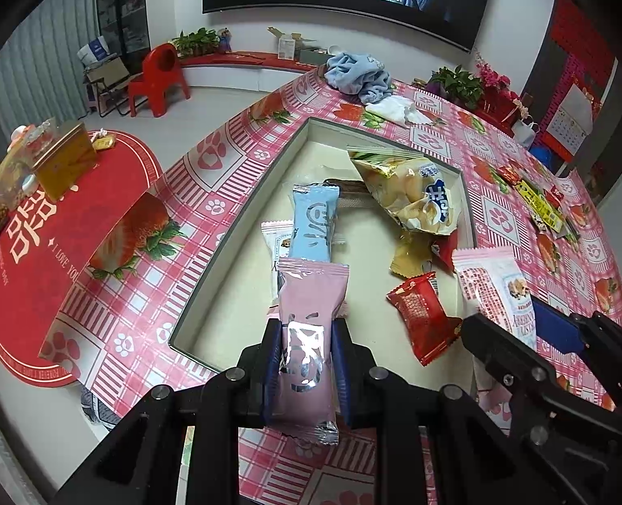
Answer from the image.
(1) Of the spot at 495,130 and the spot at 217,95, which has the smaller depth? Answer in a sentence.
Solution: Measured from the camera, the closer of the spot at 495,130 and the spot at 217,95 is the spot at 495,130.
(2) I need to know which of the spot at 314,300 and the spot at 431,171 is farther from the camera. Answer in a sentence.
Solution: Of the spot at 314,300 and the spot at 431,171, the more distant from the viewpoint is the spot at 431,171.
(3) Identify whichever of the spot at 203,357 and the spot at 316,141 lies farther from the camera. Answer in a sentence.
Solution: Depth comparison of the spot at 203,357 and the spot at 316,141: the farther is the spot at 316,141.
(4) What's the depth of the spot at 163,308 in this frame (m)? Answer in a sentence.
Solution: In this image, the depth of the spot at 163,308 is roughly 0.167 metres.
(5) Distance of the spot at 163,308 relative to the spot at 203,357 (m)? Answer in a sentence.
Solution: The 3D distance between the spot at 203,357 and the spot at 163,308 comes to 0.051 metres.
